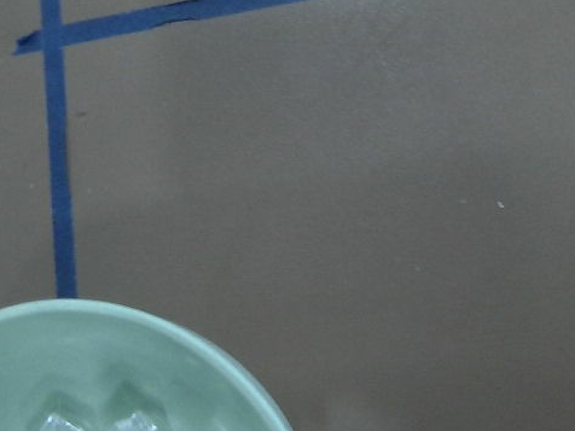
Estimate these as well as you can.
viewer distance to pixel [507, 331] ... 22 cm
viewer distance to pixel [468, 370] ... 22 cm
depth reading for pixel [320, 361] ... 22 cm
